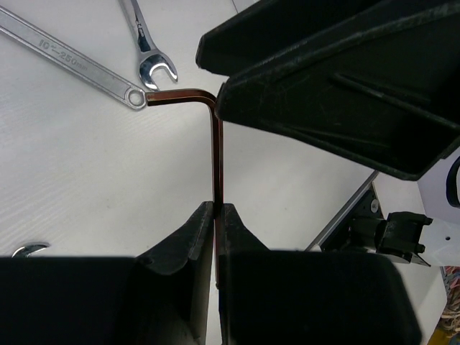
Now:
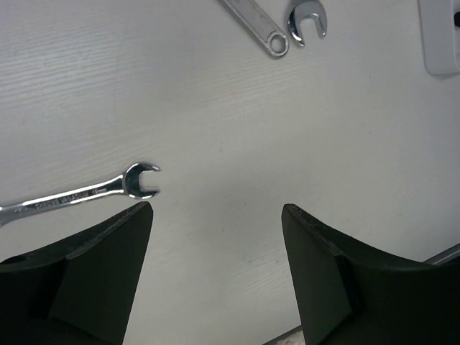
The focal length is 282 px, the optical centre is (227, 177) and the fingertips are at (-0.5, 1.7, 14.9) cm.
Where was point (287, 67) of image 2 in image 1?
[151, 116]
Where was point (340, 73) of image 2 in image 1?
[200, 108]
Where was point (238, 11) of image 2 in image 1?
[89, 78]
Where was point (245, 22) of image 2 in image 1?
[99, 86]
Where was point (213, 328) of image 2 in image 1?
out of view
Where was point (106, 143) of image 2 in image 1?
out of view
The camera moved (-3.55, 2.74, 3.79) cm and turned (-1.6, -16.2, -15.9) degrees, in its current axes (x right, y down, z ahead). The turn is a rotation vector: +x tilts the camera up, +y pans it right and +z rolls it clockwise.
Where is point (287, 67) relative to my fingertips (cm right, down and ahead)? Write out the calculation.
Same point in image 1: (151, 116)
Lens distortion: small
With the camera's turn undone = (151, 116) rotated by (1.6, 16.2, 15.9) degrees = (251, 102)
Disparity in x = 251 - 287 = -36 px
Pixels from centre = 251 - 227 = 24 px
Depth = (focal length * move right - pixels from centre * move ahead) / disparity = (282 * (-3.55) - 24 * 3.79) / (-36) = (-1001.1 - 90.96) / (-36) = -1092.06 / (-36) = 30.3 cm
Right of the camera = (x - centre x) * depth / focal length = (287 - 227) * 30.3 / 282 = 6.4 cm
Down from the camera = (y - centre y) * depth / focal length = (67 - 177) * 30.3 / 282 = -11.8 cm
From the fingertips = (right, down, depth) - fingertips = (6.4, -11.8, 30.3) - (-0.5, 1.7, 14.9) = (6.9, -13.5, 15.4) cm
If I closed now, would that point be between the fingertips? no
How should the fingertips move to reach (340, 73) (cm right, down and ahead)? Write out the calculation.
Same point in image 1: (200, 108)
Lens distortion: small
With the camera's turn undone = (200, 108) rotated by (1.6, 16.2, 15.9) degrees = (301, 104)
Disparity in x = 301 - 340 = -39 px
Pixels from centre = 301 - 227 = 74 px
Depth = (focal length * move right - pixels from centre * move ahead) / disparity = (282 * (-3.55) - 74 * 3.79) / (-39) = (-1001.1 - 280.46) / (-39) = -1281.56 / (-39) = 32.9 cm
Right of the camera ≈ 13.3 cm
Down from the camera ≈ -12.2 cm
From the fingertips = (right, down, depth) - fingertips = (13.3, -12.2, 32.9) - (-0.5, 1.7, 14.9) = (13.8, -13.9, 18.0) cm
If I closed now, would that point be between the fingertips? no
